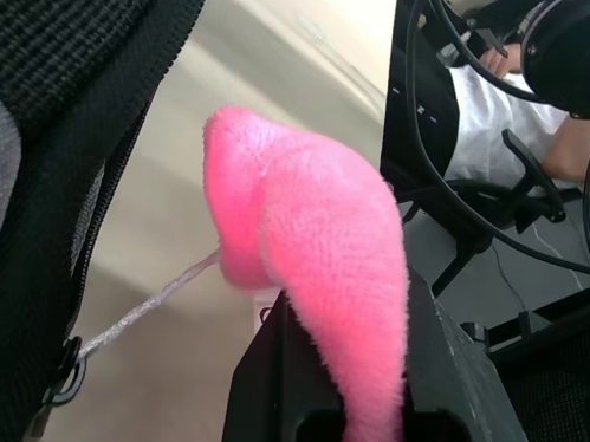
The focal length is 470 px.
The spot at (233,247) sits 8.3cm from the camera.
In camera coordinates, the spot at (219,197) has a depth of 8.2cm.
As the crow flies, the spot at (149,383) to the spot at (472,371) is 10.3cm.
